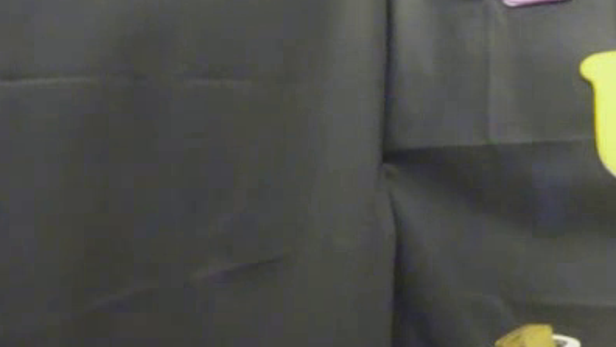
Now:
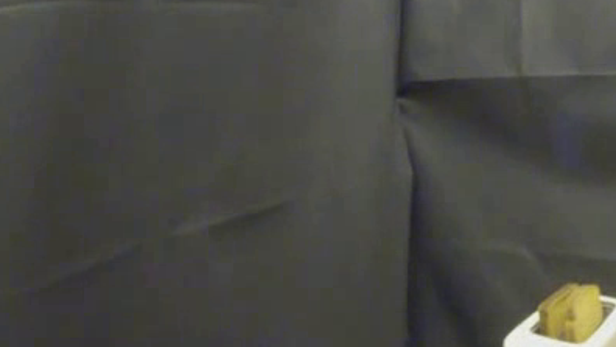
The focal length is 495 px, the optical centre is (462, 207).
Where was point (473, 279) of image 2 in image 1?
[450, 324]
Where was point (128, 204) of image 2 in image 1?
[150, 251]
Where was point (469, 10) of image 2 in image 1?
[444, 82]
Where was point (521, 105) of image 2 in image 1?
[490, 167]
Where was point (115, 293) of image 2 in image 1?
[138, 325]
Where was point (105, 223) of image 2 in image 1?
[131, 266]
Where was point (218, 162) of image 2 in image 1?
[226, 218]
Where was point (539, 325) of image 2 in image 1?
out of view
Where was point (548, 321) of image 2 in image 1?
out of view
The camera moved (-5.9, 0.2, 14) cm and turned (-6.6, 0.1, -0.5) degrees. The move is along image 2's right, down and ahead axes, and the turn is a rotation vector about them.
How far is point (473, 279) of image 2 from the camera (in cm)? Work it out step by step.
Same point in image 1: (450, 324)
Lens distortion: too large to triangulate
Depth ≈ 108.9 cm
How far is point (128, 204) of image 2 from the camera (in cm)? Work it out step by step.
Same point in image 1: (150, 251)
Lens distortion: too large to triangulate
Depth ≈ 60.9 cm
